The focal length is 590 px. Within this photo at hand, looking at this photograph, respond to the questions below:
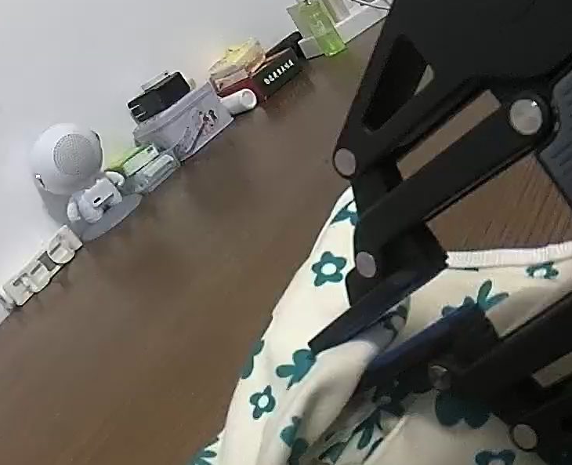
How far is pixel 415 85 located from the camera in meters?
0.114

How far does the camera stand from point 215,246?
41.0 cm

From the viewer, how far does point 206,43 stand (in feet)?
2.733

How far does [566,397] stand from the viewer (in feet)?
0.336

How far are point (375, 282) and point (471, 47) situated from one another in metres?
0.062

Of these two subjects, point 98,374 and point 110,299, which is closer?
point 98,374

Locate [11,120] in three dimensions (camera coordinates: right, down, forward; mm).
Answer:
(-319, -150, 636)

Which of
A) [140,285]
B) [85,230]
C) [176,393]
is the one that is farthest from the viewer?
[85,230]

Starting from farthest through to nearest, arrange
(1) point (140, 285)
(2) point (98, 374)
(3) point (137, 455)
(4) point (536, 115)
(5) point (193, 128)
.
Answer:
1. (5) point (193, 128)
2. (1) point (140, 285)
3. (2) point (98, 374)
4. (3) point (137, 455)
5. (4) point (536, 115)

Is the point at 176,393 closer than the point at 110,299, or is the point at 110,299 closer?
the point at 176,393

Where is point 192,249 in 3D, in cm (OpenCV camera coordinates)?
(-6.9, 1.2, 43.2)

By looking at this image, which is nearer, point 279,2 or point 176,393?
point 176,393

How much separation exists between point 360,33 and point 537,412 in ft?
2.642

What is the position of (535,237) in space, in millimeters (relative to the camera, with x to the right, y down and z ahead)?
(106, -3, 235)

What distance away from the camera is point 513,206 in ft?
0.862

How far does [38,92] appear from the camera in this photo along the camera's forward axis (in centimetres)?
66.3

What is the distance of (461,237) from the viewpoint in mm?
262

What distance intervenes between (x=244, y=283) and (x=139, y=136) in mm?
449

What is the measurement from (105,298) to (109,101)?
0.366 meters

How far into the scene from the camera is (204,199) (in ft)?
1.717

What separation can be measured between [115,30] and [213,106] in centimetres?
17.6

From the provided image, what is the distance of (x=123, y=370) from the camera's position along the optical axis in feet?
1.074

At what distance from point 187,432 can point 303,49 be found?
0.727m
